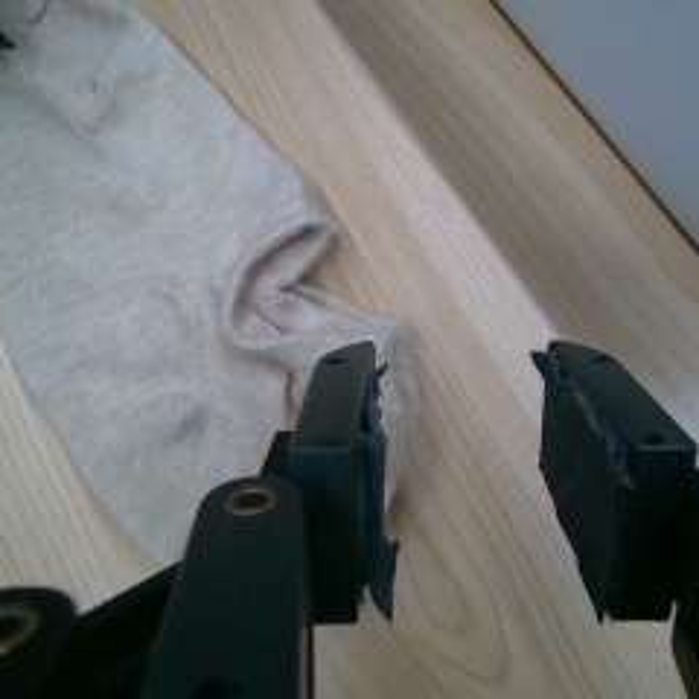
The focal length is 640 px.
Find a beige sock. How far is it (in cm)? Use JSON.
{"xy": [147, 228], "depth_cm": 17.3}
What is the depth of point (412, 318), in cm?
16.6
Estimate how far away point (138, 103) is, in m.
0.183
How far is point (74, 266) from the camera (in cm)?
17.0
